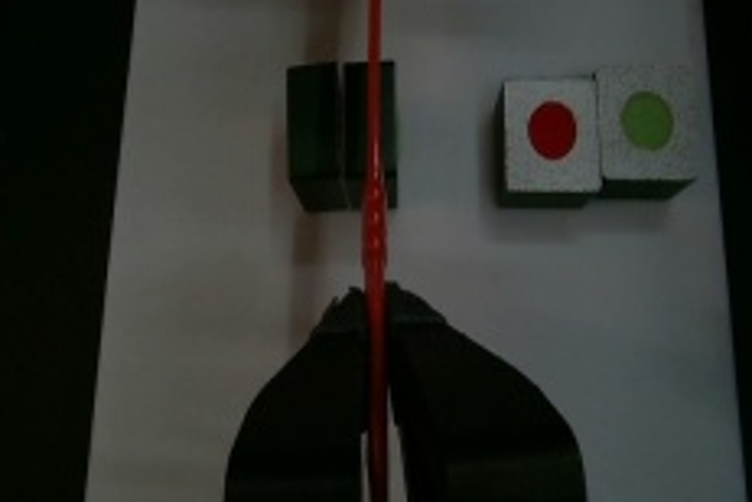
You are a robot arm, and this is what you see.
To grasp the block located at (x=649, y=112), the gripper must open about 33 mm.
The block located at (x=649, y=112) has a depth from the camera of 179 mm.
